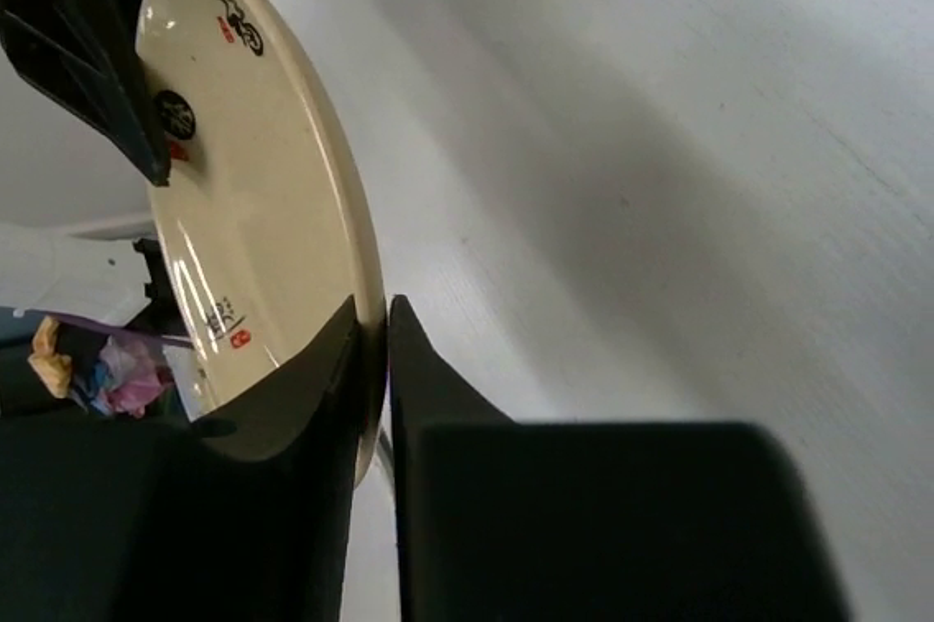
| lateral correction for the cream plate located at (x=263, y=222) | left |
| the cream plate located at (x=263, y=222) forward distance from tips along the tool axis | 47 mm |
